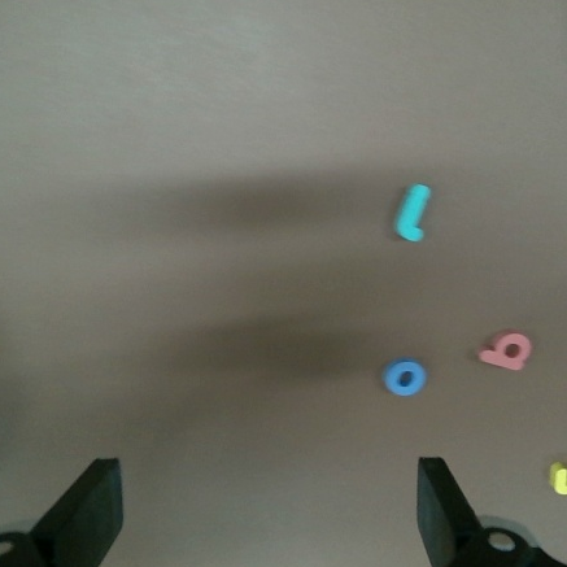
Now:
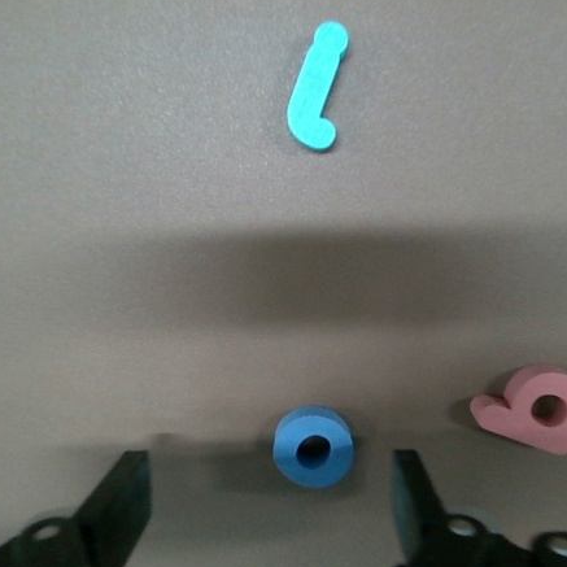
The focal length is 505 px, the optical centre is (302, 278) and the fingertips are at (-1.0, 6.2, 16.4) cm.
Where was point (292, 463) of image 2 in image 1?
[395, 384]
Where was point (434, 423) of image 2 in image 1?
[458, 360]
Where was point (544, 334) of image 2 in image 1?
[508, 315]
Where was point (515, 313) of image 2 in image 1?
[490, 304]
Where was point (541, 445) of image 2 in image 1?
[508, 366]
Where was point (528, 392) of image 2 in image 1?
[502, 343]
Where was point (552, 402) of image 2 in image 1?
[513, 347]
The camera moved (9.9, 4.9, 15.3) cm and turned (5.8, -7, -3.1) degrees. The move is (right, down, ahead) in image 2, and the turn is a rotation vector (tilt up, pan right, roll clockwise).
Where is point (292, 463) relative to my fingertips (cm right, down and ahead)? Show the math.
In image 1: (395, 384)
Lens distortion: small
Without the rotation = (395, 384) rotated by (-5.8, 7, 3.1) degrees = (456, 450)
Shift in x = 456 − 292 = 164 px
Pixels from centre = 456 − 302 = 154 px
Depth = (focal length × move right − pixels from centre × move ahead) ÷ shift = (505 × 9.9 − 154 × 15.3) ÷ 164 = (4999.5 − 2356.2) ÷ 164 = 2643.3 ÷ 164 = 16.1 cm
Right of the camera = (x − centre x) × depth ÷ focal length = (292 − 302) × 16.1 ÷ 505 = -0.3 cm
Down from the camera = (y − centre y) × depth ÷ focal length = (463 − 278) × 16.1 ÷ 505 = 5.9 cm
Offset = (right, down, depth) − fingertips = (-0.3, 5.9, 16.1) − (-1.0, 6.2, 16.4) = (0.7, -0.3, -0.3) cm
Between the fingers? yes
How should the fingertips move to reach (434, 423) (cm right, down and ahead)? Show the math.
In image 1: (458, 360)
Lens distortion: small
Without the rotation = (458, 360) rotated by (-5.8, 7, 3.1) degrees = (527, 430)
Shift in x = 527 − 434 = 93 px
Pixels from centre = 527 − 302 = 225 px
Depth = (focal length × move right − pixels from centre × move ahead) ÷ shift = (505 × 9.9 − 225 × 15.3) ÷ 93 = (4999.5 − 3442.5) ÷ 93 = 1557 ÷ 93 = 16.7 cm
Right of the camera = (x − centre x) × depth ÷ focal length = (434 − 302) × 16.7 ÷ 505 = 4.4 cm
Down from the camera = (y − centre y) × depth ÷ focal length = (423 − 278) × 16.7 ÷ 505 = 4.8 cm
Offset = (right, down, depth) − fingertips = (4.4, 4.8, 16.7) − (-1.0, 6.2, 16.4) = (5.4, -1.4, 0.3) cm
Between the fingers? no
